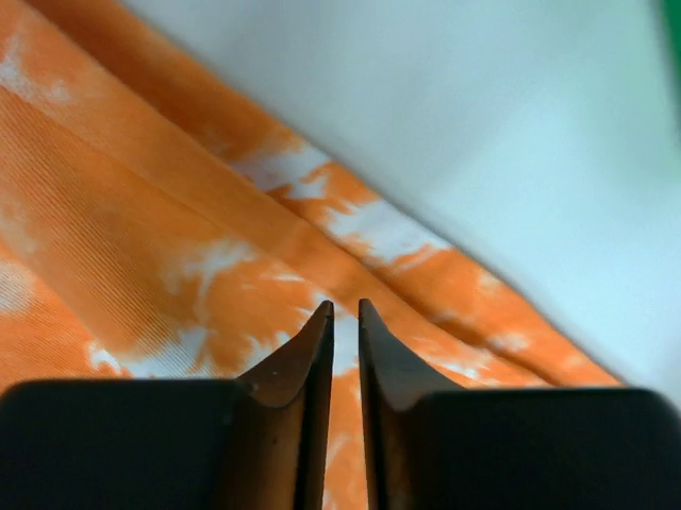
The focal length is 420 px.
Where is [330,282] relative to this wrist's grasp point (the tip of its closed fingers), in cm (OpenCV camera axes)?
(-0.5, -0.8, 3.2)

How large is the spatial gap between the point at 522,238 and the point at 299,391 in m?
0.185

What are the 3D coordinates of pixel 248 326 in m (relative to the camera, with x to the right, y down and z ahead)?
(-0.041, 0.030, 0.176)

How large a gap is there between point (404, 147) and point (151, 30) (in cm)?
9.8

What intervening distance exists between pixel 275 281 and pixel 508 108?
125 millimetres

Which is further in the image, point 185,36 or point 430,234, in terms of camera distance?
point 430,234

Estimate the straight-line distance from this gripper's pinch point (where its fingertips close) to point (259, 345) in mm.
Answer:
51

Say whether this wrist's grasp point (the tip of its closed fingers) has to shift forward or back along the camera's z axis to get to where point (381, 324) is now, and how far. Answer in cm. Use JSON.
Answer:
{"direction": "back", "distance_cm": 3.3}

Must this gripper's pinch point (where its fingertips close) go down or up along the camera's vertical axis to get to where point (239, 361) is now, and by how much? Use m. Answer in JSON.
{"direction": "down", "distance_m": 0.026}

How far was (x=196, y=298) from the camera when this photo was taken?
16.2 cm

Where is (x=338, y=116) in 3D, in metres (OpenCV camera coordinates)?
(-0.003, -0.052, 0.155)

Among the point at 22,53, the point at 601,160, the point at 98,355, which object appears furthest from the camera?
the point at 601,160

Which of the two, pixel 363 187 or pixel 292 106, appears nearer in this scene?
pixel 292 106

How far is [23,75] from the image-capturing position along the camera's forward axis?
0.380 ft

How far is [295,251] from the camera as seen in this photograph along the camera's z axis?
0.169m

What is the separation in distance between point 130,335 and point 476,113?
16.3cm

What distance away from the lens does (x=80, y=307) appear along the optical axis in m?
0.143

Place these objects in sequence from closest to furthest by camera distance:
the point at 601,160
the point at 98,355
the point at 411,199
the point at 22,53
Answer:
the point at 22,53, the point at 98,355, the point at 411,199, the point at 601,160

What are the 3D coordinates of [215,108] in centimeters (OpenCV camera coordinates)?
(-4.4, -4.9, 13.8)

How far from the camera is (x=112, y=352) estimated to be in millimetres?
153

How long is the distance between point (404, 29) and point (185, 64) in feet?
0.254

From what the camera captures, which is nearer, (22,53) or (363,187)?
(22,53)

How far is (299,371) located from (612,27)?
0.203 m

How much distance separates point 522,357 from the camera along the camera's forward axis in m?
0.255

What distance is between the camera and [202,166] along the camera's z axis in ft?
0.468

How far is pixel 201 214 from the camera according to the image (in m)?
0.150

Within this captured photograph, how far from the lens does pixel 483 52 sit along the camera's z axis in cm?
16.5
